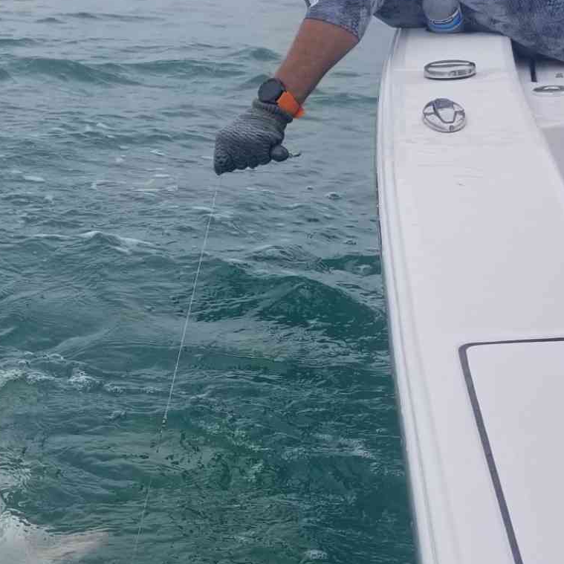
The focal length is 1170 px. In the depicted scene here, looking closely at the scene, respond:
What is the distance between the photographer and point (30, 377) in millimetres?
4820

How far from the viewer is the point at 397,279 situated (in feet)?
8.93

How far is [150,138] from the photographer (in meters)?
7.72

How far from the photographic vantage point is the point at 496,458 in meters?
2.00

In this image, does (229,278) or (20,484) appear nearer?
(20,484)

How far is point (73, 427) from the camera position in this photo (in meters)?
4.49

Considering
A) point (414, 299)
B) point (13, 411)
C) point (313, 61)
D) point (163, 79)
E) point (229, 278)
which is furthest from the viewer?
point (163, 79)

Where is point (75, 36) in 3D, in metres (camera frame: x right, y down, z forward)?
(-1.79, -2.12, 10.14)

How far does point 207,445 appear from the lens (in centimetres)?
435

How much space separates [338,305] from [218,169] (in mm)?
1788

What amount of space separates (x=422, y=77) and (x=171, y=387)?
165 centimetres

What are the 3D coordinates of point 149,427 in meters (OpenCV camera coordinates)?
(-0.51, 0.56, 4.49)

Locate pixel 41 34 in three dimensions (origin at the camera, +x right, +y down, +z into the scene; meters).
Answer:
(-2.08, -2.13, 10.09)

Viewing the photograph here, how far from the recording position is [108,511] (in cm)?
400

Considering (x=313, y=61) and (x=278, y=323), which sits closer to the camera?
(x=313, y=61)

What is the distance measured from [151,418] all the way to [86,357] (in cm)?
61

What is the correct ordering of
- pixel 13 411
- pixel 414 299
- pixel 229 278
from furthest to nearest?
pixel 229 278, pixel 13 411, pixel 414 299

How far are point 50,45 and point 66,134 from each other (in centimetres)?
230

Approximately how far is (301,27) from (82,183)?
3.35 metres

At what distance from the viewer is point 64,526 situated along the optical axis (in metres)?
3.94

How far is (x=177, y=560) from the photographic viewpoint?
3716 mm

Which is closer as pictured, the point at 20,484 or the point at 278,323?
the point at 20,484

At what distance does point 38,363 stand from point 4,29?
6.06 m
